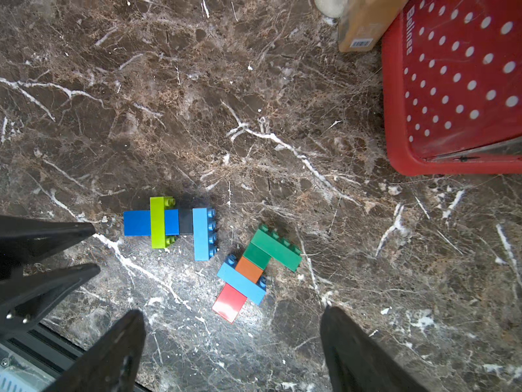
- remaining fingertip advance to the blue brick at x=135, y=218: 7.4 in.
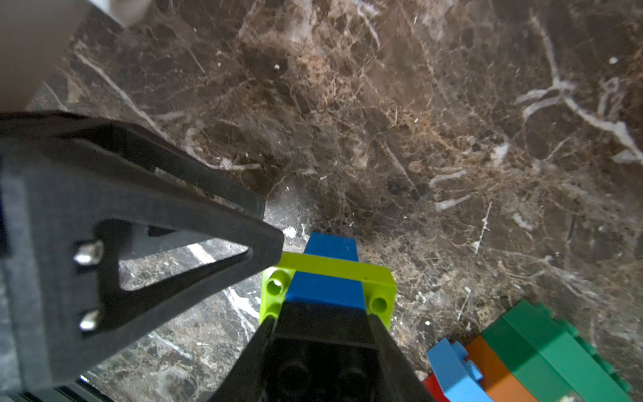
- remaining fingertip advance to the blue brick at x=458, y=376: 0.7 in.
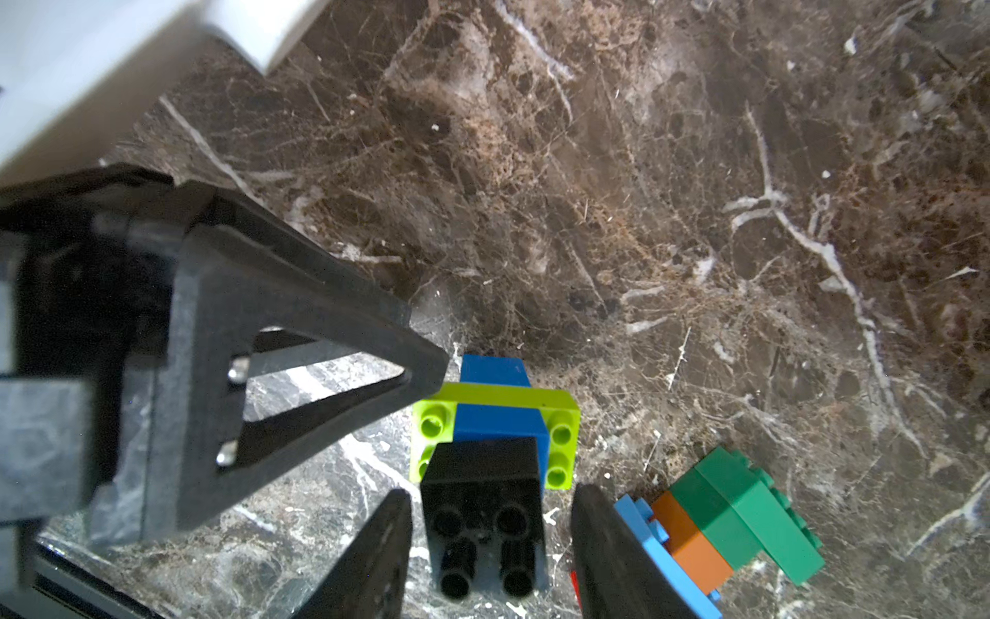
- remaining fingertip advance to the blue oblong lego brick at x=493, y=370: 2.9 in.
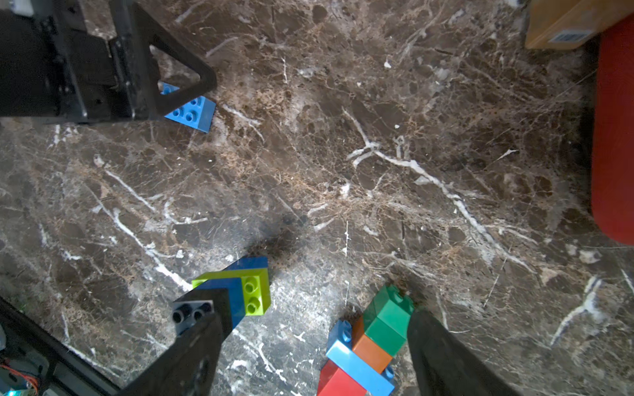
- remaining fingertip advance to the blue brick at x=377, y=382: 1.9 in.
